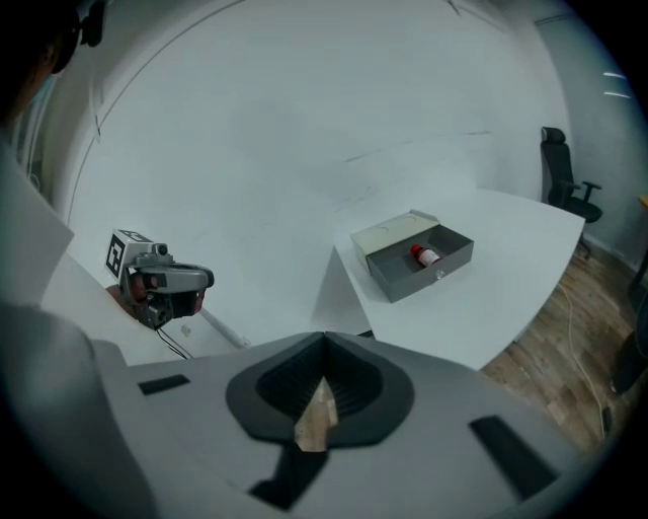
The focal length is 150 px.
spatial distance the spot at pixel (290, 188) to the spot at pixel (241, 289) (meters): 0.538
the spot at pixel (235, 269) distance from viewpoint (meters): 0.655
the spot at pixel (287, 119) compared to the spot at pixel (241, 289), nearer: spot at pixel (287, 119)
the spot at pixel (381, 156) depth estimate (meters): 0.517
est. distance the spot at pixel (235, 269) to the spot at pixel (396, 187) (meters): 0.804
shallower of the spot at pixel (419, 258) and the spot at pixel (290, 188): spot at pixel (419, 258)
